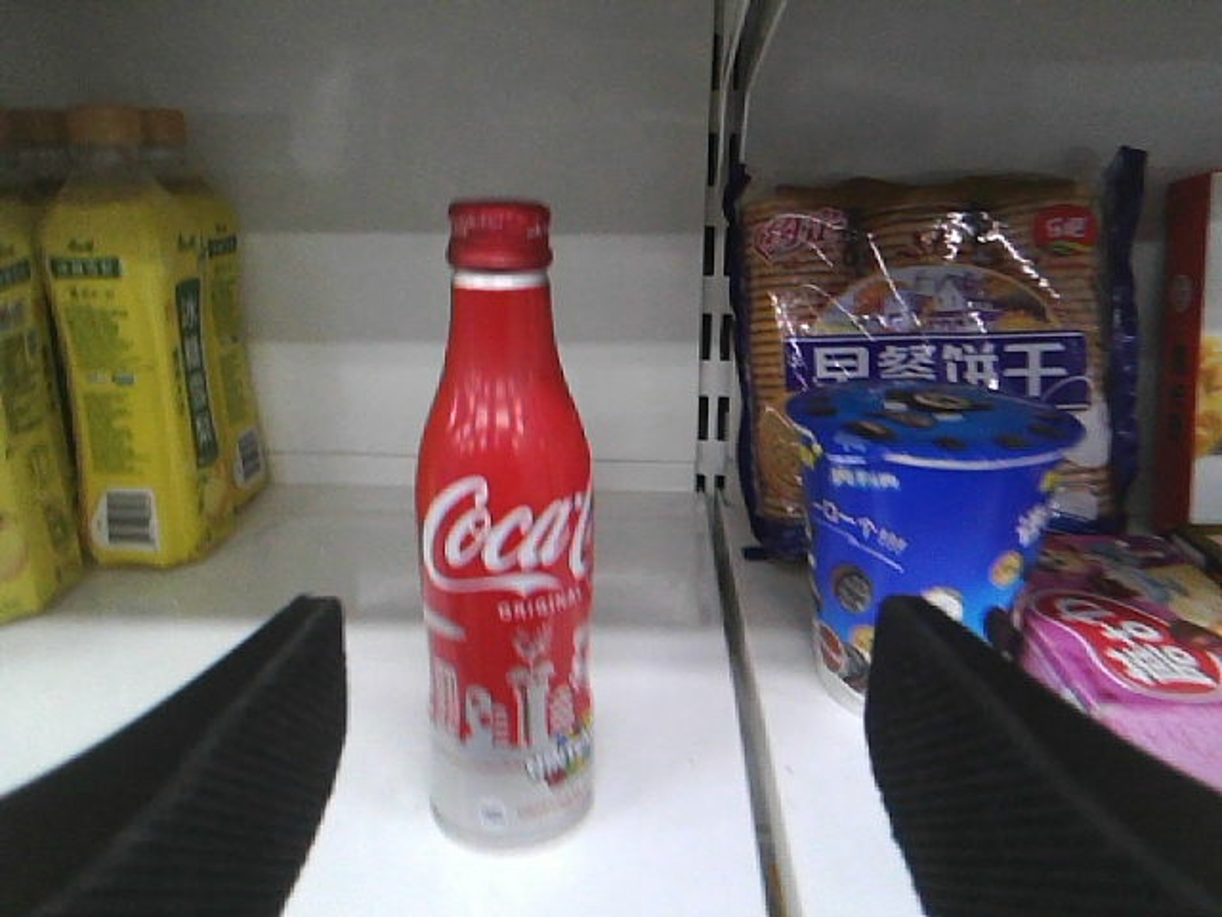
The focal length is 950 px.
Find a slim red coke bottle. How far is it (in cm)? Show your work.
Location: (503, 478)
Edges: (504, 201), (504, 845)
Size in pixels = 845 - 201 = 644 px
Physical size ~ 18.4 cm
Distance = focal length * physical size / size in pixels = 950 * 18.4 / 644 = 27.1 cm
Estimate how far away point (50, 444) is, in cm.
42.9
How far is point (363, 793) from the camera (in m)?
0.308
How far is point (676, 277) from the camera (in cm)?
53.7
